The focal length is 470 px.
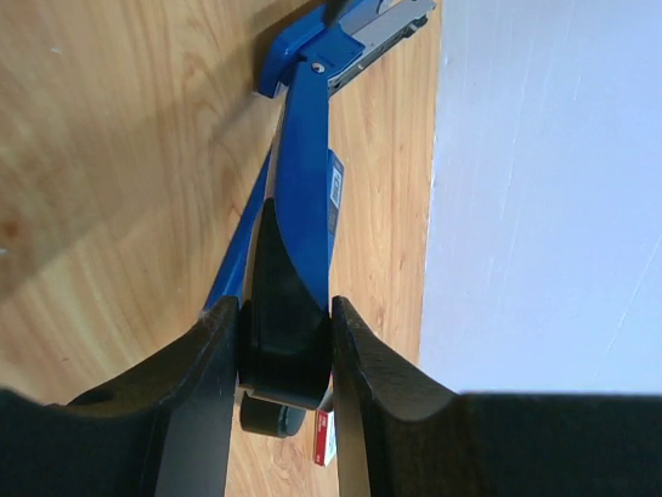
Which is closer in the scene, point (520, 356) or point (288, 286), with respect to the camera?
point (288, 286)

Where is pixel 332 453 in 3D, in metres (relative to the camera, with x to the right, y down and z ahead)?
(0.001, 0.194, 0.447)

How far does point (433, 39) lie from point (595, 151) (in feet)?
0.61

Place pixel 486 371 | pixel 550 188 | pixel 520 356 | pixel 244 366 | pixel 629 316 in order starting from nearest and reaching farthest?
pixel 244 366 → pixel 550 188 → pixel 629 316 → pixel 520 356 → pixel 486 371

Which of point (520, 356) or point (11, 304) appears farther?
point (520, 356)

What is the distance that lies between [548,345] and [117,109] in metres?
0.61

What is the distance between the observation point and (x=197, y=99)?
7.70 inches

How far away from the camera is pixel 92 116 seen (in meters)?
0.15

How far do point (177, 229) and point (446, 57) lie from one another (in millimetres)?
364

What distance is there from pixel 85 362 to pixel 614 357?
0.60 metres

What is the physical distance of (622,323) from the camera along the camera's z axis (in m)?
0.55

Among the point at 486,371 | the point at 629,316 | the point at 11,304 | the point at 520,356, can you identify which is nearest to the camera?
the point at 11,304

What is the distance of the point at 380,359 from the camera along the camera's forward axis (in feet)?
0.31

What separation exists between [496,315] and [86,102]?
59.0cm

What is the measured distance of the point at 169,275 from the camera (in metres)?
0.21

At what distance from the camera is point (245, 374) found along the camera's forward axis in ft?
0.41

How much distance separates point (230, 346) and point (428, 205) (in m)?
0.50

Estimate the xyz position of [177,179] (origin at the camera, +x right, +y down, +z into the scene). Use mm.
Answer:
(-65, -30, 198)

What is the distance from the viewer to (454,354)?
0.73 meters

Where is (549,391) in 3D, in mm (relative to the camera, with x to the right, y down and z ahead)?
(304, 200, 672)

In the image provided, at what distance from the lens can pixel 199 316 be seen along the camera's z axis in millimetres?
235

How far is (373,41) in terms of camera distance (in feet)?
0.80

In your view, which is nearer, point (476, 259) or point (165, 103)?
point (165, 103)
